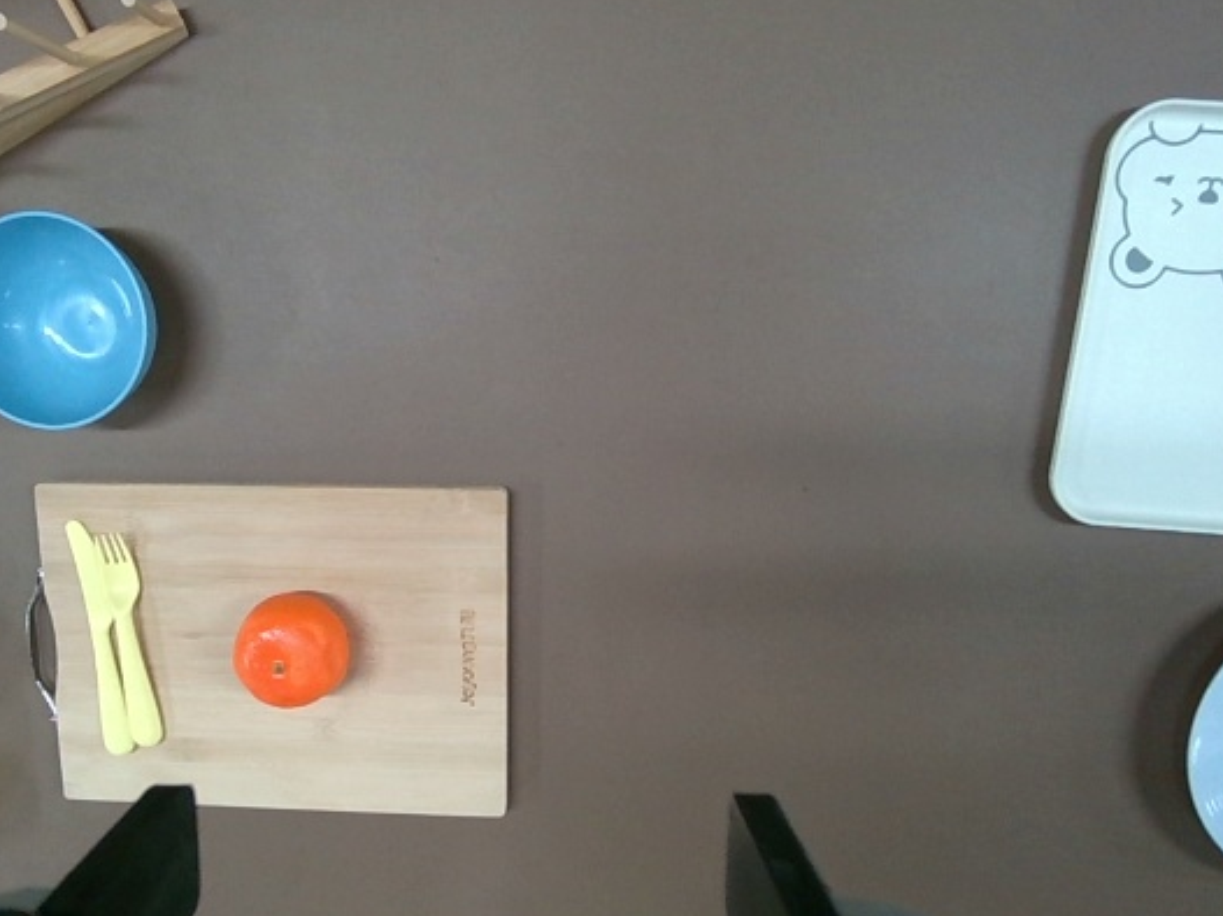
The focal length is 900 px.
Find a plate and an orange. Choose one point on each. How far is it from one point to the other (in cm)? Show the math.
Plate: pixel (1156, 428), depth ≈ 58.5 cm
Orange: pixel (294, 633), depth ≈ 57.6 cm
Offset in the image plane ≈ 57.7 cm
Depth offset = 58.5 − 57.6 = 0.9 cm
Straight-line distance = √(offset in the image plane² + depth offset²) = √(57.7² + 0.9²) = 57.7 cm
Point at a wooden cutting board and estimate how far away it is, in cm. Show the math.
Position in the image: (408, 738)
Edge pixels: (57, 646), (505, 652)
Apparent span = √((505 − 57)² + (652 − 646)²) = 448 px
Actual span ≈ 32.4 cm
Distance from the camera = focal length × actual span / apparent span = 900 × 32.4 / 448 = 65.1 cm
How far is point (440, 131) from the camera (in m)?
0.580
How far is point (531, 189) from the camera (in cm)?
58.4
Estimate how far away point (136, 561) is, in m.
0.630
